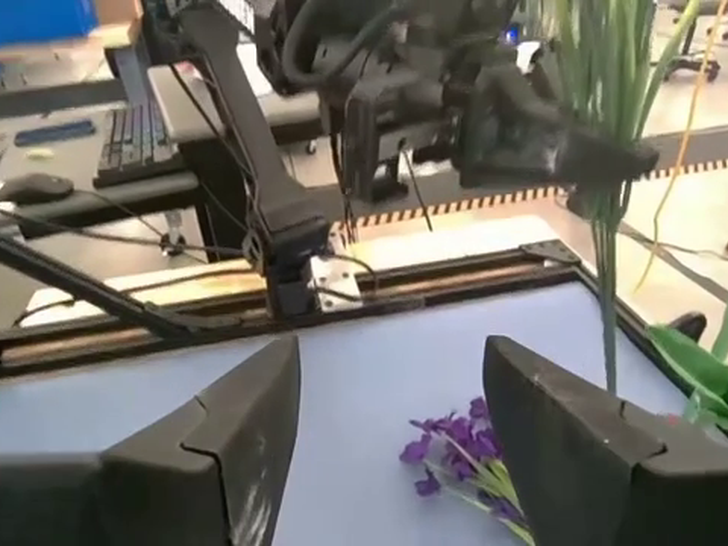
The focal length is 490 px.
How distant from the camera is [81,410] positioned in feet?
1.656

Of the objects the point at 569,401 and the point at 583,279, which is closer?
the point at 569,401

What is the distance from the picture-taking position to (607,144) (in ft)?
0.732

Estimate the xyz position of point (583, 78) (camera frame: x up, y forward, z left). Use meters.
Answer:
(0.088, 0.225, -0.099)

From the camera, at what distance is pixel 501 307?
2.035 feet

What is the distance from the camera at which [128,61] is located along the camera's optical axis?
75.25 inches

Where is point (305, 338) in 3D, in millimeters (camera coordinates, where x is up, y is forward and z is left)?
(-79, 587, 70)

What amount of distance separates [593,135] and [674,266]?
2.451 m

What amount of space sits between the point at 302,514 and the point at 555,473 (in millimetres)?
376

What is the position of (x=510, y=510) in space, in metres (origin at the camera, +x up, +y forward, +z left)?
(-0.187, 0.388, -0.115)

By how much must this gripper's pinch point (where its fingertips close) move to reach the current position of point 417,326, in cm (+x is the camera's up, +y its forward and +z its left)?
(-4.6, 48.8, -5.7)

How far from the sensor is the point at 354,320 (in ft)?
2.012

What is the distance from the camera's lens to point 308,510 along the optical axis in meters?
0.407

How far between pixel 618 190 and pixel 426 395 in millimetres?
325

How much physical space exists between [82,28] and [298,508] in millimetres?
2022

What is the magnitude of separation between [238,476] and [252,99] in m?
0.510

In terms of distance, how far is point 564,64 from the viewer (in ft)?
0.759

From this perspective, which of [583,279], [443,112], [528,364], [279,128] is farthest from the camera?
[279,128]

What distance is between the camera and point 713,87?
427.2cm

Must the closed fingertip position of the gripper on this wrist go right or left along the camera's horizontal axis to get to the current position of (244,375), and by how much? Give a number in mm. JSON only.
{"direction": "left", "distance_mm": 27}

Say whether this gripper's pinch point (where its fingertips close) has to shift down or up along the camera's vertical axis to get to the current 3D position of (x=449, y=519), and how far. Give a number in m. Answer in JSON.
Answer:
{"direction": "down", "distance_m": 0.180}

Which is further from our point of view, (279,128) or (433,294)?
(279,128)

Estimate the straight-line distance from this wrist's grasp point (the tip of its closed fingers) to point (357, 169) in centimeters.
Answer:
13.5

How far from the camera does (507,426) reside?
0.308 feet

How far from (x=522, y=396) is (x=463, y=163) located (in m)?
0.184

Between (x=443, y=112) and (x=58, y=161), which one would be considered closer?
(x=443, y=112)

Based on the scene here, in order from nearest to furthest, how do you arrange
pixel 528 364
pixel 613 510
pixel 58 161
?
pixel 613 510, pixel 528 364, pixel 58 161
